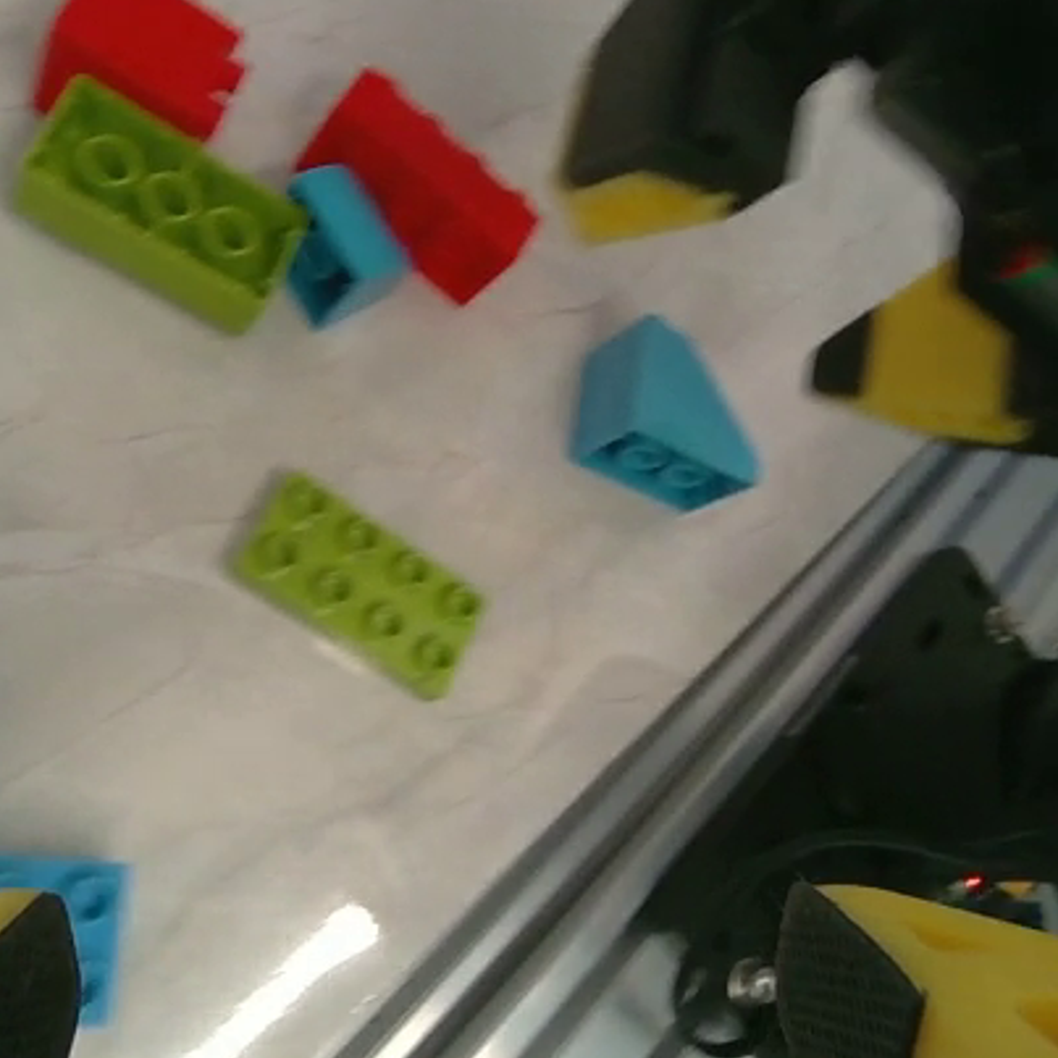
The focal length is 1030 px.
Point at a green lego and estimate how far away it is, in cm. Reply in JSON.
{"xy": [114, 182], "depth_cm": 24.2}
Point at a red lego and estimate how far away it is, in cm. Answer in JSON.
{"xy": [127, 32], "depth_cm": 24.4}
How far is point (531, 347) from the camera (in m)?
0.32
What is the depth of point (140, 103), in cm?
24.8
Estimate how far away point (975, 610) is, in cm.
37.7
